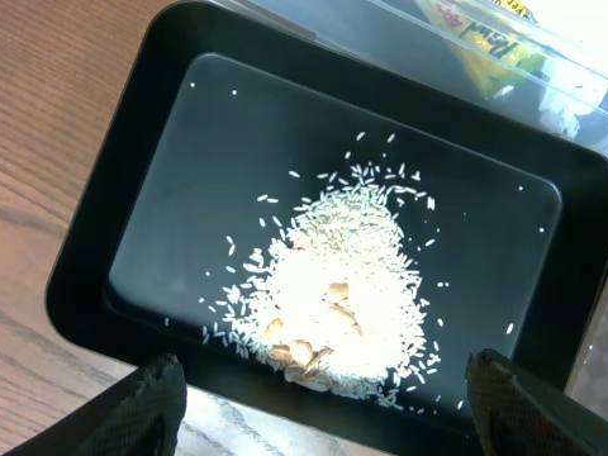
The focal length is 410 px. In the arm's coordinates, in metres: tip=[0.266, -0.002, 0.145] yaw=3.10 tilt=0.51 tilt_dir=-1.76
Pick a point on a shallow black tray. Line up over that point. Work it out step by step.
Shallow black tray: pixel (205, 141)
Where the gripper would land: (300, 297)
Error right in the image ≈ -0.058 m
Error up in the image ≈ 0.092 m
Image right, in the arm's axes = (cos(yaw), sin(yaw)) = (cos(3.10), sin(3.10)) = (-0.999, 0.042)
Image up, in the arm's axes = (-sin(yaw), cos(yaw)) = (-0.042, -0.999)
Move = error right · image right + error up · image up = -0.058 · (-0.999, 0.042) + 0.092 · (-0.042, -0.999) = (0.054, -0.094) m
Target = tip + move = (0.266, -0.002) + (0.054, -0.094) = (0.320, -0.096) m
Distance to move = √(0.054² + (-0.094)²) = 0.108 m
Lined up already (within 0.02 m)? 0.108 ≥ 0.02, so no
